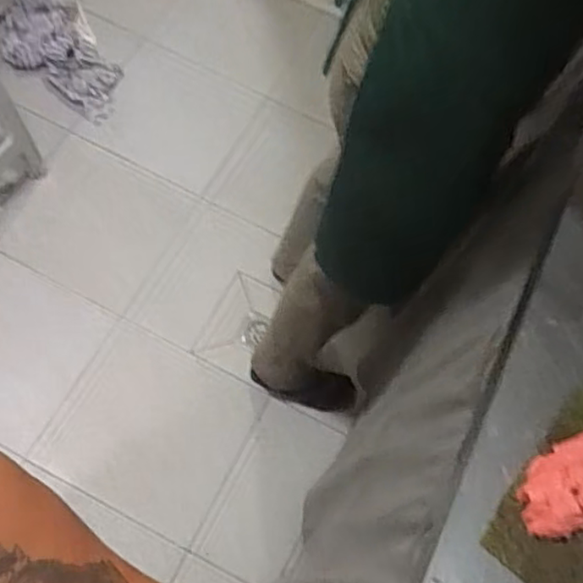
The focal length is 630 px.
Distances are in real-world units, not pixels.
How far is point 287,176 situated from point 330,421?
0.653 m

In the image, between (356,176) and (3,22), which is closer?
(356,176)

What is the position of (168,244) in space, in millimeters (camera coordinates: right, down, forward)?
(-311, -114, 1586)

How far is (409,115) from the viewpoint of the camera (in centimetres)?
77.3

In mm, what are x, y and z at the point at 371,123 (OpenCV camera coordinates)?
(89, -192, 791)

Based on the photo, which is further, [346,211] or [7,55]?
[7,55]

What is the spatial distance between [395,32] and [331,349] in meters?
0.780

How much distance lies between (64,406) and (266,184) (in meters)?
0.768

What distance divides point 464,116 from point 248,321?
0.834m

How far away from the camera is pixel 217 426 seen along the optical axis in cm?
134.6

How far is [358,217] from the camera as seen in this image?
3.013 feet

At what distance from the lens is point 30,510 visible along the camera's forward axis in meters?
0.359

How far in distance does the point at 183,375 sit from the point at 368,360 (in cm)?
40.9

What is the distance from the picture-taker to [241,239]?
5.338 ft

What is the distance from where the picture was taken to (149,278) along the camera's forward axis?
153.3cm

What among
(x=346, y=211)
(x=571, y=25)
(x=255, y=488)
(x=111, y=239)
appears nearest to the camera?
(x=571, y=25)

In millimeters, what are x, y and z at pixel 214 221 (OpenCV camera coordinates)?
(-203, -176, 1649)

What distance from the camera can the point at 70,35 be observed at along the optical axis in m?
1.703

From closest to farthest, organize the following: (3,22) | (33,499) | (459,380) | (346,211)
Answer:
(33,499)
(459,380)
(346,211)
(3,22)

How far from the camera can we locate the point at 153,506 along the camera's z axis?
1.236 metres

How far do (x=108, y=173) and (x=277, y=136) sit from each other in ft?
1.511

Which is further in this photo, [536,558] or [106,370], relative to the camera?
[106,370]

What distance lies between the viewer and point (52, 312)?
1.429 m
